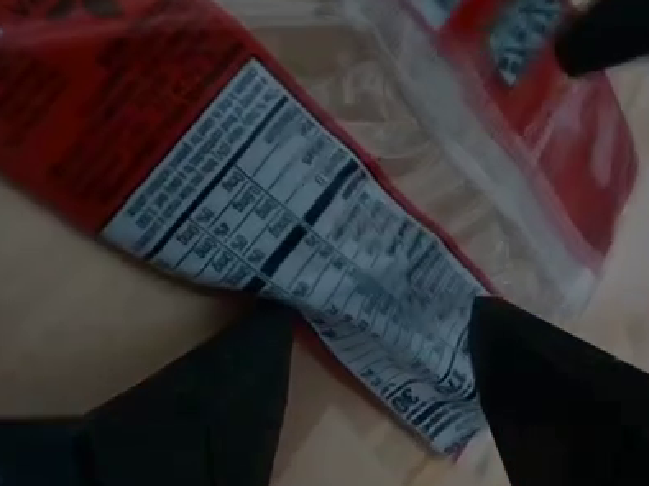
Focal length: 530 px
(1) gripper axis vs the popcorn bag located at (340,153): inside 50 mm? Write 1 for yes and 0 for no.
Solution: 1
